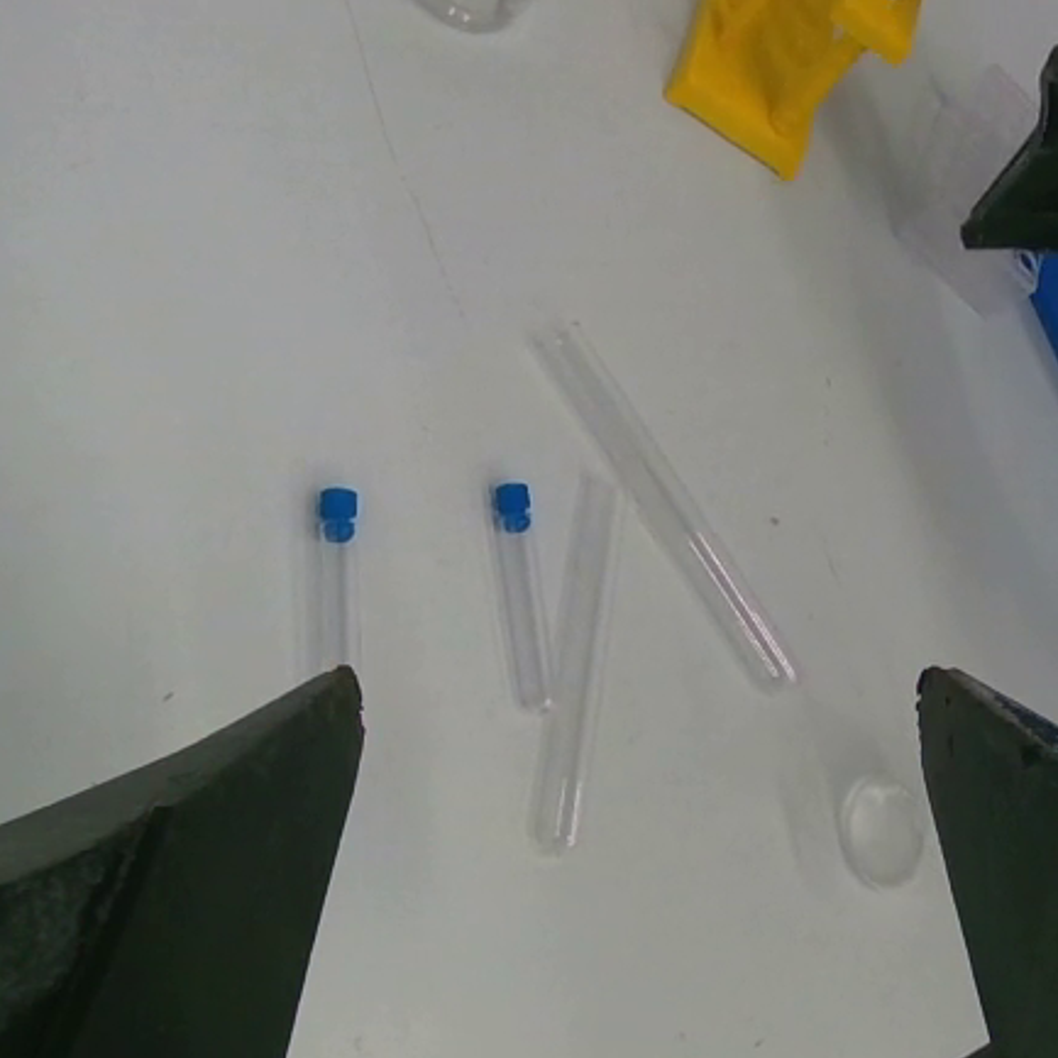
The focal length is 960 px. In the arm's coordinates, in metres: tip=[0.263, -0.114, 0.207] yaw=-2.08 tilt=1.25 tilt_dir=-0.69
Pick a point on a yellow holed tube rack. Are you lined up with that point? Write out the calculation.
Yellow holed tube rack: pixel (766, 52)
Going straight down, the gripper lands at: (360, 799)
Gap right in the image ~ 0.157 m
Gap up in the image ~ 0.366 m
Image right, in the arm's axes = (cos(yaw), sin(yaw)) = (cos(-2.08), sin(-2.08)) = (-0.487, -0.873)
Image up, in the arm's axes = (-sin(yaw), cos(yaw)) = (0.873, -0.487)
Move = gap right * image right + gap up * image up = 0.157 * (-0.487, -0.873) + 0.366 * (0.873, -0.487) = (0.243, -0.315) m
Goal = tip + move = (0.263, -0.114) + (0.243, -0.315) = (0.506, -0.429) m
Length of the move = sqrt(0.243**2 + (-0.315)**2) = 0.398 m
Lined up (within 0.02 m)? 0.398 >= 0.02, so no
